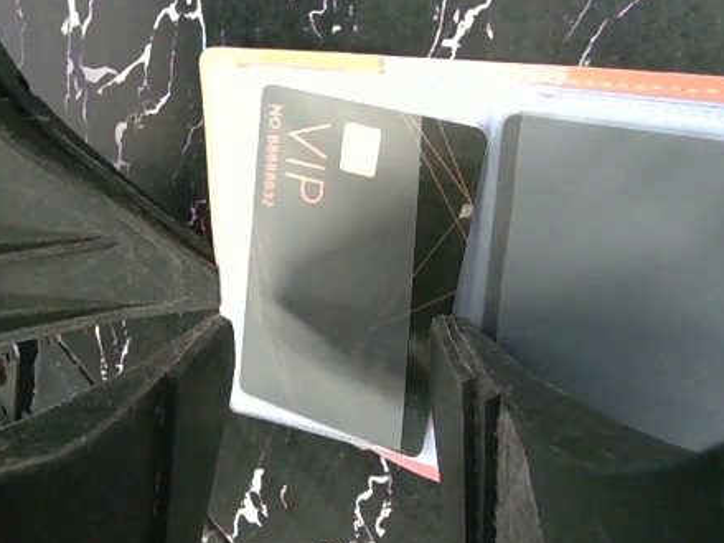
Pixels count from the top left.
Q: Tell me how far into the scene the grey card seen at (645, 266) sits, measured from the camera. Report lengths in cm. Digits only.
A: 11.6
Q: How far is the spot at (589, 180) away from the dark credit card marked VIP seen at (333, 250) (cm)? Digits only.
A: 6.6
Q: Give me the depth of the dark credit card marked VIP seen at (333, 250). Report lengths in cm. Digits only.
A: 16.2
